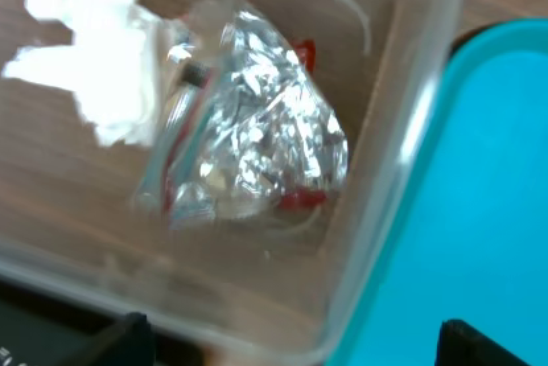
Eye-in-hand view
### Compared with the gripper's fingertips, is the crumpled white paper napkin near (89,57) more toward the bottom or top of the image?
Top.

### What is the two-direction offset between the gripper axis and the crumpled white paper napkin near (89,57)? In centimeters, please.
10.6 cm to the left, 3.4 cm up.

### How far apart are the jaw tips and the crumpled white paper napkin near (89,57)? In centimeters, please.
19.0 cm.

